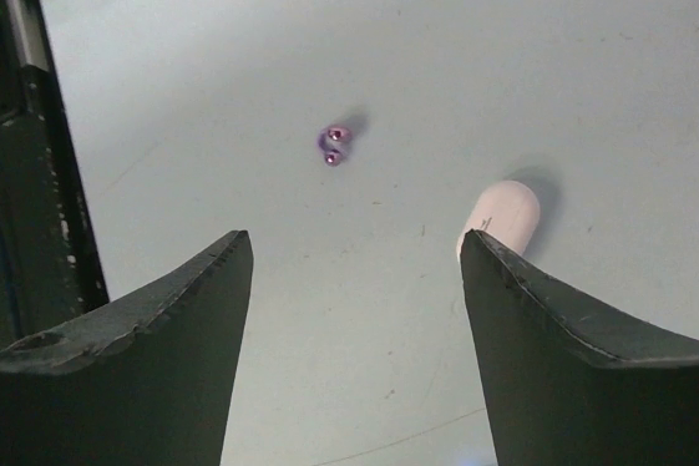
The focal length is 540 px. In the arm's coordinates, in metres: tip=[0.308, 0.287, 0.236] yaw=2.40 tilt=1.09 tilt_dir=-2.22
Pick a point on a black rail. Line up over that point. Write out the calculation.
Black rail: at (13, 202)
Going straight down, the gripper lands at: (416, 268)
Error right in the image: about -0.327 m
Error up in the image: about 0.055 m
Image right, in the arm's axes = (cos(yaw), sin(yaw)) = (cos(2.40), sin(2.40)) = (-0.737, 0.675)
Image up, in the arm's axes = (-sin(yaw), cos(yaw)) = (-0.675, -0.737)
Move = error right * image right + error up * image up = -0.327 * (-0.737, 0.675) + 0.055 * (-0.675, -0.737) = (0.204, -0.261) m
Target = tip + move = (0.308, 0.287) + (0.204, -0.261) = (0.512, 0.026) m
Length of the move = sqrt(0.204^2 + (-0.261)^2) = 0.331 m
Lined up already (within 0.02 m)? 0.331 >= 0.02, so no
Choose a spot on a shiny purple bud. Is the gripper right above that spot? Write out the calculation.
Shiny purple bud: at (333, 142)
Going straight down, the gripper lands at: (416, 268)
Error right in the image: about -0.057 m
Error up in the image: about 0.089 m
Image right, in the arm's axes = (cos(yaw), sin(yaw)) = (cos(2.40), sin(2.40)) = (-0.737, 0.675)
Image up, in the arm's axes = (-sin(yaw), cos(yaw)) = (-0.675, -0.737)
Move = error right * image right + error up * image up = -0.057 * (-0.737, 0.675) + 0.089 * (-0.675, -0.737) = (-0.018, -0.104) m
Target = tip + move = (0.308, 0.287) + (-0.018, -0.104) = (0.290, 0.183) m
Length of the move = sqrt((-0.018)^2 + (-0.104)^2) = 0.106 m
Lined up (within 0.02 m)? 0.106 >= 0.02, so no
